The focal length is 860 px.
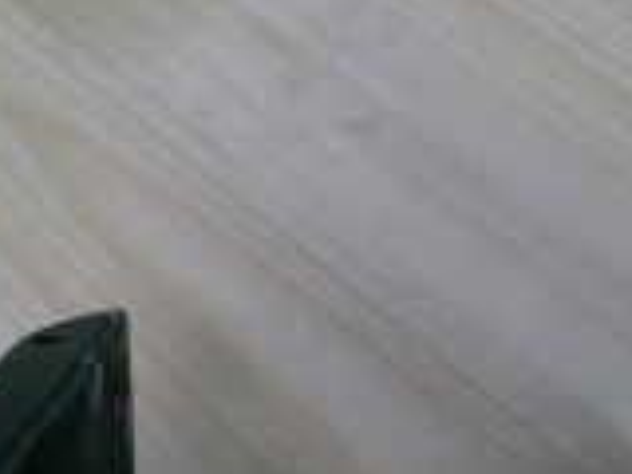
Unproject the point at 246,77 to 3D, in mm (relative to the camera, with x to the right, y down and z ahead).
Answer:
(-11, -26, 144)

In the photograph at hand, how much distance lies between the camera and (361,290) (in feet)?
0.422

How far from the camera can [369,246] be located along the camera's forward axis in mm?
131

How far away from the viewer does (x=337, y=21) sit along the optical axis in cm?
14.7

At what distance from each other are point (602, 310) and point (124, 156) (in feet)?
0.255

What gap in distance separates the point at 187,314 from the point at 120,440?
1.54 inches

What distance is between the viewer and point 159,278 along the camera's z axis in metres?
0.131

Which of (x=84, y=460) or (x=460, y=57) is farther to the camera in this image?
(x=460, y=57)

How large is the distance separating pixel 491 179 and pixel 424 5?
34mm

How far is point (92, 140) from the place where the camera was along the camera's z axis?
14.0 cm

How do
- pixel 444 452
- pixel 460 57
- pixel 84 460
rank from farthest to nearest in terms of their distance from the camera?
pixel 460 57 → pixel 444 452 → pixel 84 460

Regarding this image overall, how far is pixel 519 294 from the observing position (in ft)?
0.417

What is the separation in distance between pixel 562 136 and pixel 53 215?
3.19 inches

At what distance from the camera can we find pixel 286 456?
12.0 cm

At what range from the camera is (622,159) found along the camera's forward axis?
135 mm

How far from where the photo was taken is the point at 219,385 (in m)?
0.124

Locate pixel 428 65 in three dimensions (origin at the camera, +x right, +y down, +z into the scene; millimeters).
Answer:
(19, -28, 143)

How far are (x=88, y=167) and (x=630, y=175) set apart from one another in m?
0.085

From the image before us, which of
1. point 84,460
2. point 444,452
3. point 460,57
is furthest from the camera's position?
point 460,57

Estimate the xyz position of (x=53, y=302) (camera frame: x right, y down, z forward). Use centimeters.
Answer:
(-3.9, 1.0, 13.0)

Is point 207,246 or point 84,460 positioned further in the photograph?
point 207,246
